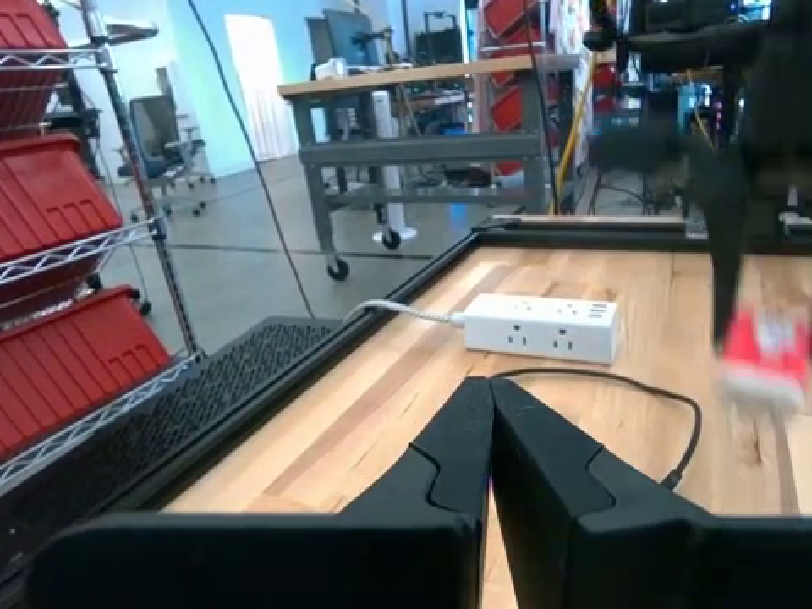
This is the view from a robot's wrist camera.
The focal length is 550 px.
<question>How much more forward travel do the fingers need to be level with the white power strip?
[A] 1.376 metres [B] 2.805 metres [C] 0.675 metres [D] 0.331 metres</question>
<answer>[D] 0.331 metres</answer>
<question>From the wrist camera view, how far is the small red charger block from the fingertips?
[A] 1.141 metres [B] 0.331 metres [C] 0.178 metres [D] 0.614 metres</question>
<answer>[C] 0.178 metres</answer>
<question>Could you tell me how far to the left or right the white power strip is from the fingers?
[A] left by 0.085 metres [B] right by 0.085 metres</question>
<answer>[B] right by 0.085 metres</answer>
